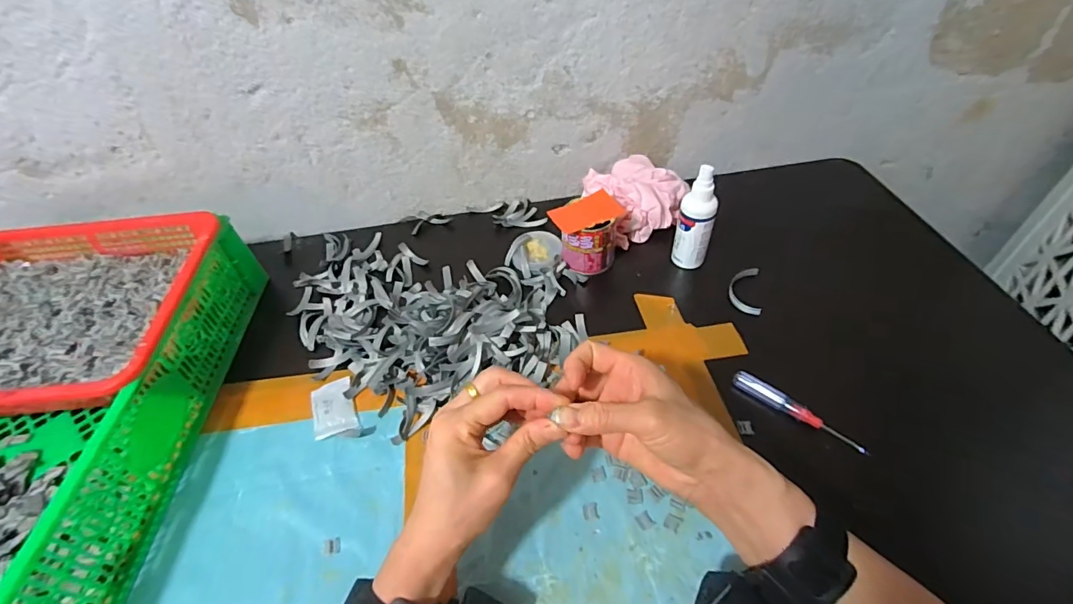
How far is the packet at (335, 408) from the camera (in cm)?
47.6
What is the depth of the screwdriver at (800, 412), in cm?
44.0
